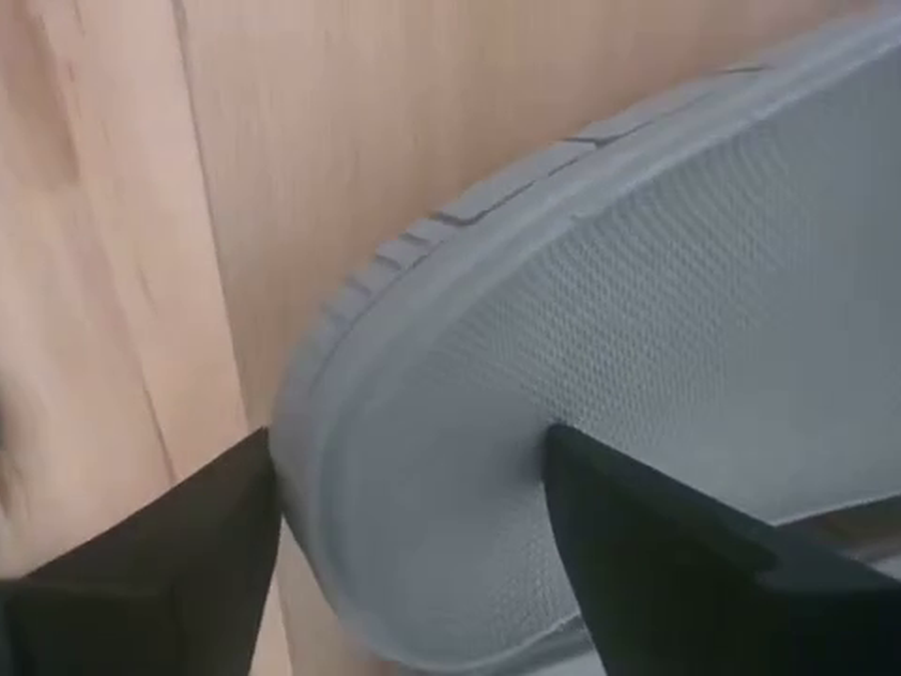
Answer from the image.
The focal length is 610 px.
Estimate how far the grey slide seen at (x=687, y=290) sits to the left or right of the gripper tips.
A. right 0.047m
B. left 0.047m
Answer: A
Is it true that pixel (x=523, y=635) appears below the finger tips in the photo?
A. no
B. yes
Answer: B
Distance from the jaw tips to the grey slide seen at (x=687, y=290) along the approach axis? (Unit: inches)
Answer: 0.3in
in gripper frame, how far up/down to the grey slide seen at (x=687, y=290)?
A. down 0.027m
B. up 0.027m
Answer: B
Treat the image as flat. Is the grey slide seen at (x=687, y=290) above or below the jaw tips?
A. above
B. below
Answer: A
